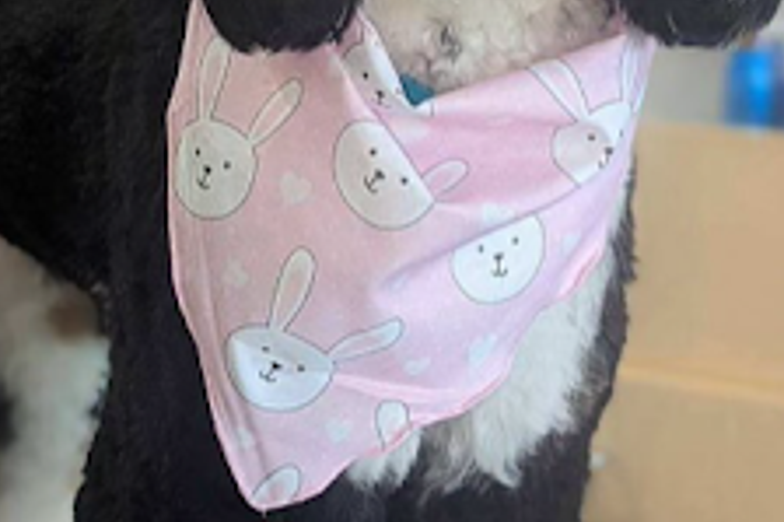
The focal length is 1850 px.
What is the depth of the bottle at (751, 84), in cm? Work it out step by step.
Opposite edges: (756, 42), (747, 126)
True size ≈ 6.0 cm
Size in pixels = √((756 - 747)² + (126 - 42)²) = 84 px
Depth = focal length · true size / size in pixels = 1850 · 6.0 / 84 = 132.1 cm
